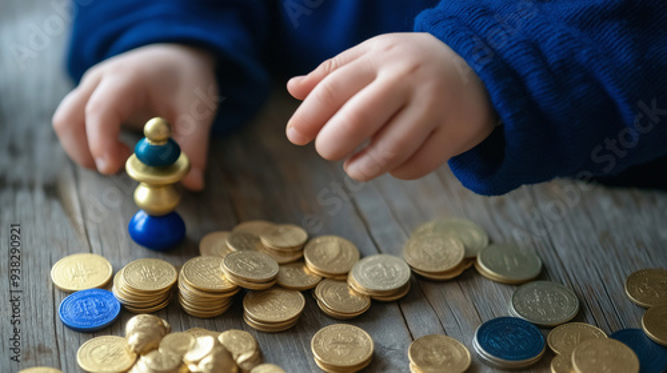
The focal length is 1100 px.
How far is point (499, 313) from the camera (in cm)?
41.5
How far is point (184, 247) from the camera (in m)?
0.45
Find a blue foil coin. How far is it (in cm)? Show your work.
Pixel: (510, 339)
Edges: (475, 333), (546, 345)
Span in the image = sqrt((546 - 475)^2 + (345 - 333)^2) = 72 px
Real span ≈ 2.6 cm
Depth = focal length * real span / span in the image = 1100 * 2.6 / 72 = 39.7 cm
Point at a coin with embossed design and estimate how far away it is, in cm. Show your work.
Pixel: (544, 303)
Edges: (511, 301), (578, 305)
Span in the image = sqrt((578 - 511)^2 + (305 - 301)^2) = 67 px
Real span ≈ 2.5 cm
Depth = focal length * real span / span in the image = 1100 * 2.5 / 67 = 41.0 cm
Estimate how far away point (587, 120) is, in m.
0.40
